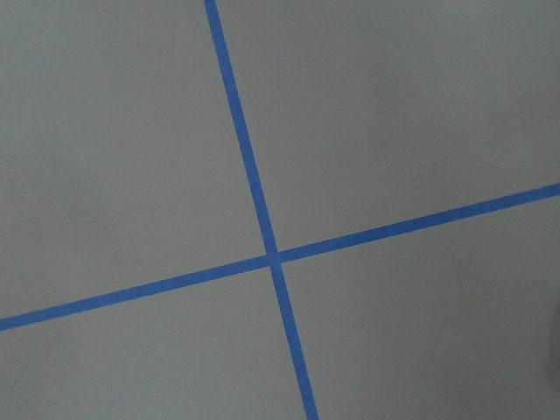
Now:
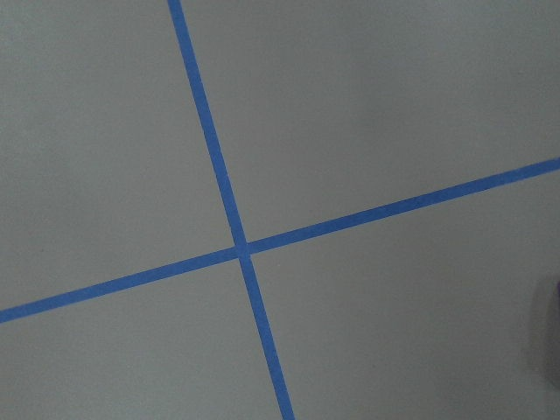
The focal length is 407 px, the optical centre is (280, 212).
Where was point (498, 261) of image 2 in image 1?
[520, 276]
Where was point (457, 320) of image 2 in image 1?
[479, 332]
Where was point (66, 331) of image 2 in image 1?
[100, 333]
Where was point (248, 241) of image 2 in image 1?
[279, 250]
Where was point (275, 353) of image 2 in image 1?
[302, 360]
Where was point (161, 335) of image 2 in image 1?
[192, 339]
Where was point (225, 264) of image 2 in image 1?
[256, 272]
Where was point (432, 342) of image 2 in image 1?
[455, 353]
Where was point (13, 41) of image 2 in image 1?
[56, 50]
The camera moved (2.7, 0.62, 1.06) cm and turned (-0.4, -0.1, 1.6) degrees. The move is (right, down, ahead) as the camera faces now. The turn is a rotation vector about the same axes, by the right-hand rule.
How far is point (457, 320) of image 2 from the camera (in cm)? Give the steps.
In image 1: (479, 332)
Lens distortion: small
Corrected for the turn = (479, 332) rotated by (0.4, 0.1, -1.6) degrees = (483, 323)
Disparity in x = 483 - 457 = 26 px
Pixels from centre = 483 - 280 = 203 px
Depth = (focal length * move right - pixels from centre * move ahead) / disparity = (407 * 2.7 - 203 * 1.06) / 26 = (1098.9 - 215.18) / 26 = 883.72 / 26 = 34.0 cm
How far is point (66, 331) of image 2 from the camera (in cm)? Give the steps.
In image 1: (100, 333)
Lens distortion: small
Corrected for the turn = (100, 333) rotated by (0.4, 0.1, -1.6) degrees = (105, 335)
Disparity in x = 105 - 66 = 39 px
Pixels from centre = 105 - 280 = -175 px
Depth = (focal length * move right - pixels from centre * move ahead) / disparity = (407 * 2.7 - (-175) * 1.06) / 39 = (1098.9 - (-185.5)) / 39 = 1284.4 / 39 = 32.9 cm
